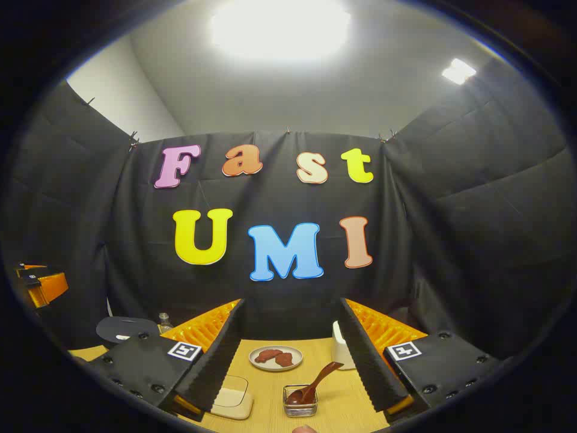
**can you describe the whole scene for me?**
a wide fisheye view looks past two black and orange gripper fingers with square markers toward a table holding a plate and some containers. behind it, a black curtain has big colorful letters on it, and bright lights shine from the ceiling.

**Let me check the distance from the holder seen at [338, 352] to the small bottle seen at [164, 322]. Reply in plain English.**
About 25.6 inches apart.

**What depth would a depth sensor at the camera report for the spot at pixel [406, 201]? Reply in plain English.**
About 39.3 inches.

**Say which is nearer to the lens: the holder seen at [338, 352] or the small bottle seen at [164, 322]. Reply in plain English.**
The holder is closer.

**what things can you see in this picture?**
there are colorful letters on a black curtain, a plate with brown items, a small clear container with a brown spoon, a whitish container, a small bottle and two gripper fingers.

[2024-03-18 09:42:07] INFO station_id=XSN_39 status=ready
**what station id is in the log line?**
XSN_39

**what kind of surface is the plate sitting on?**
a light wooden tabletop

